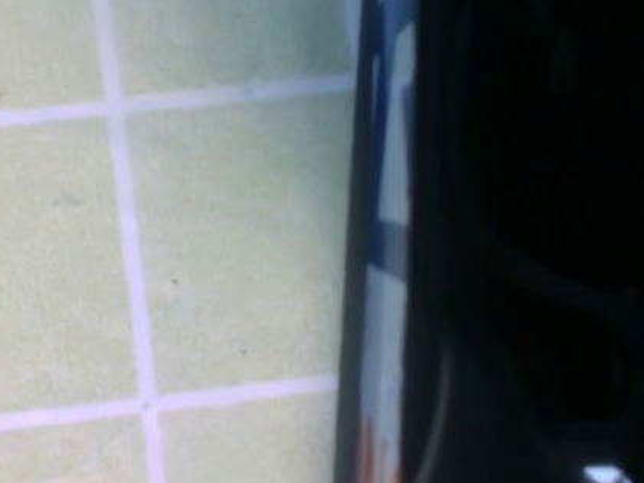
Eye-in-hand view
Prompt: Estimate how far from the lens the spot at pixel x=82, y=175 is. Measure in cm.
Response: 14.9 cm

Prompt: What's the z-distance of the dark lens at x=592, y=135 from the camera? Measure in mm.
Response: 143 mm

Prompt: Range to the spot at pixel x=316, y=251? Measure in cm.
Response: 15.2 cm

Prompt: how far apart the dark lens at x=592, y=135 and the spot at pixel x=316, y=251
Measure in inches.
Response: 1.8 in

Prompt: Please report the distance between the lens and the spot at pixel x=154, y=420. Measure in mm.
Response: 151 mm

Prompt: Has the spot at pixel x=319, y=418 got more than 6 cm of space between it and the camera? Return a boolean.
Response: true

